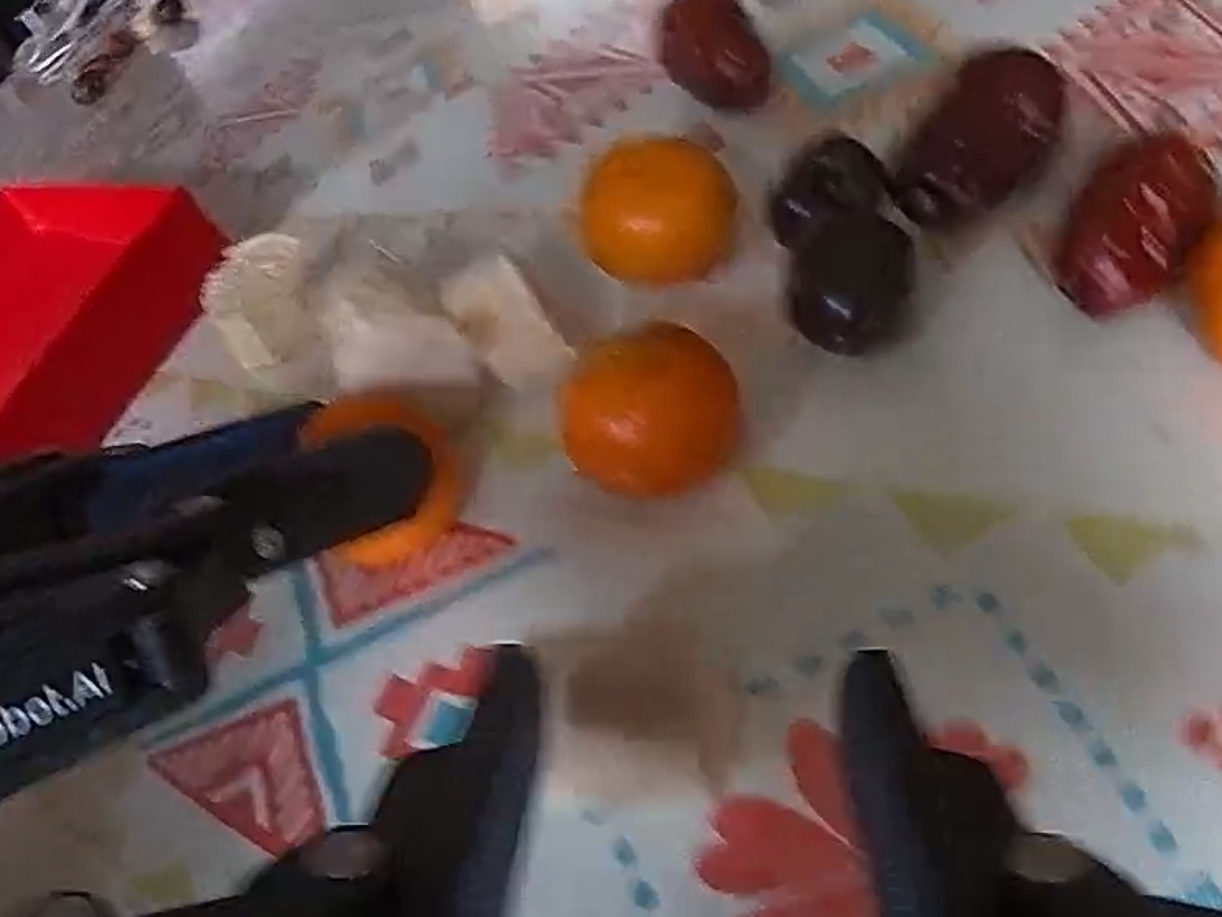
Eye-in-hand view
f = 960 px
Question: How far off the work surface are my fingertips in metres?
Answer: 0.028 m

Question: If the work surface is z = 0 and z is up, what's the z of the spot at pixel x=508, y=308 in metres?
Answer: 0.026 m

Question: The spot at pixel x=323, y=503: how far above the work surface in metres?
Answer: 0.043 m

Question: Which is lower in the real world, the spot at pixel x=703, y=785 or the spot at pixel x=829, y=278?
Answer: The spot at pixel x=703, y=785

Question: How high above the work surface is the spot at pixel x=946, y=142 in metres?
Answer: 0.023 m

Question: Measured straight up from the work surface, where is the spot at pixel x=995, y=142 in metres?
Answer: 0.022 m

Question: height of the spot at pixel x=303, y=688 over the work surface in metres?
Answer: 0.000 m

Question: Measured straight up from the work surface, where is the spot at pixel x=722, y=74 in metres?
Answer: 0.015 m

